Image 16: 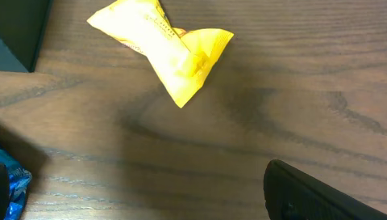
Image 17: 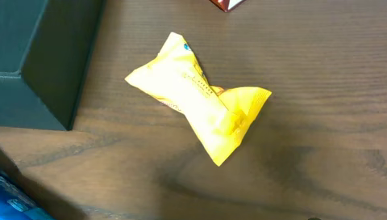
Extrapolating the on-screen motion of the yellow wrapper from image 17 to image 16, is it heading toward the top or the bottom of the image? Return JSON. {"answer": "the top"}
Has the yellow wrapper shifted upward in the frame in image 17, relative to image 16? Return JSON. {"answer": "no"}
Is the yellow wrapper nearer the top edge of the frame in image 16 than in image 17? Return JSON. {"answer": "yes"}
